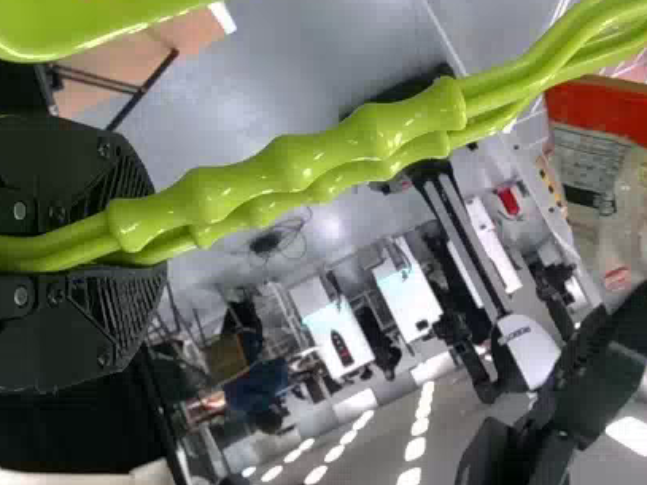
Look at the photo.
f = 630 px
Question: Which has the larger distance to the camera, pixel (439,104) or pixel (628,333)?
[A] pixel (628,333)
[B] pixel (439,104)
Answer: [A] pixel (628,333)

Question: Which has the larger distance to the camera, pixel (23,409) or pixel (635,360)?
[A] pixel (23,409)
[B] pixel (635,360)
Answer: [A] pixel (23,409)

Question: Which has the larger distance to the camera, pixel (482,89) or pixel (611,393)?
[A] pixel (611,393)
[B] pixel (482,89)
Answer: [A] pixel (611,393)

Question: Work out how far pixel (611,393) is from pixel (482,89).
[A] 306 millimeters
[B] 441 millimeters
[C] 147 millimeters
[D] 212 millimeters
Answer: [D] 212 millimeters

